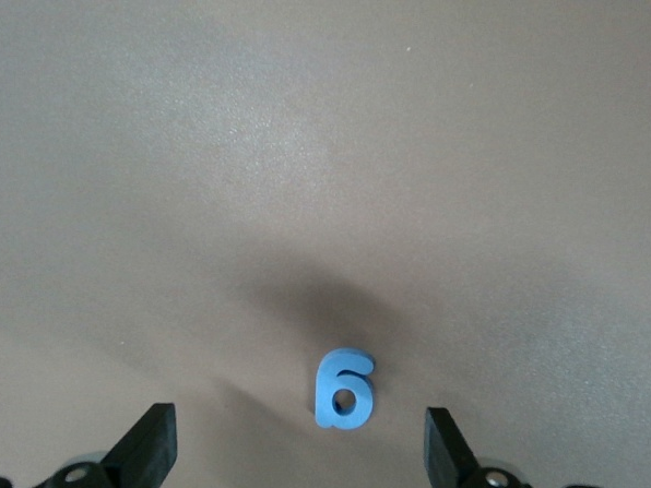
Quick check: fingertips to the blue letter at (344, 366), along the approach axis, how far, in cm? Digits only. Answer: 1.3
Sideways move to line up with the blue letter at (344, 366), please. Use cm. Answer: right: 1.7
